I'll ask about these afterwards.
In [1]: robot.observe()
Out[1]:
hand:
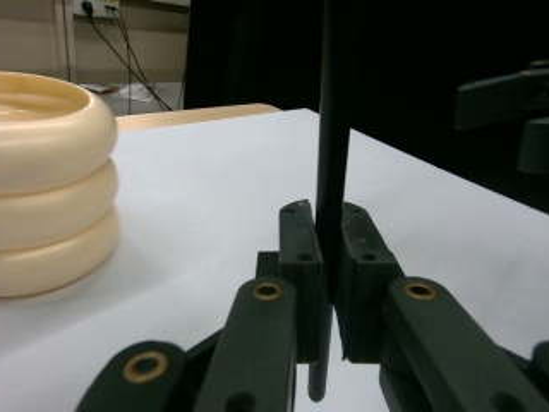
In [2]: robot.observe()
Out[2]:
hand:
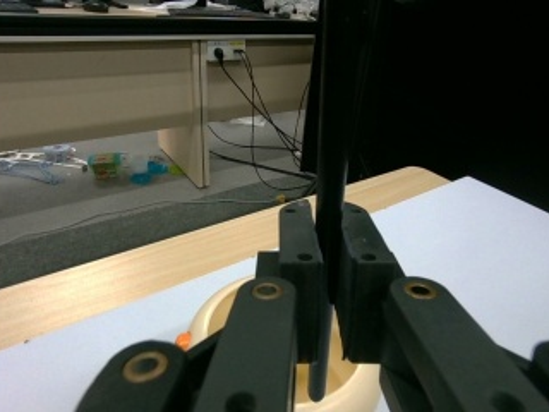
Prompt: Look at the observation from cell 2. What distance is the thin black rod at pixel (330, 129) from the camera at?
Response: Estimated at 0.079m.

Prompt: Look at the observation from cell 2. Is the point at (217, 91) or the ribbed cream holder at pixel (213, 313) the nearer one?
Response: The ribbed cream holder at pixel (213, 313), by the look of it.

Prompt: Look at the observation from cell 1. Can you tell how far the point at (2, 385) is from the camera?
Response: Roughly 0.169m from the viewpoint.

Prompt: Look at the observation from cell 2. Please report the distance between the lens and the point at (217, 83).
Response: It's roughly 1.643m from the lens.

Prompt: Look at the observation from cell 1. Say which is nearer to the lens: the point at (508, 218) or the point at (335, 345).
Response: Should be the point at (335, 345).

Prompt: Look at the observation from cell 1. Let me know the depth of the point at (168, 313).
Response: It's about 0.220m away.

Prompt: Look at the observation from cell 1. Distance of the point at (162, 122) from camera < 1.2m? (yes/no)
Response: Yes.

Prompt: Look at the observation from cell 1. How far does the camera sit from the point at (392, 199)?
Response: The camera is 0.401m from the point at (392, 199).

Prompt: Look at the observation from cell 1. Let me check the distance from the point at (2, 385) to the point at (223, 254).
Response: Close to 0.141m.

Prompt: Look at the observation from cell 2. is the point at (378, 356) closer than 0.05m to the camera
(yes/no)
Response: No.

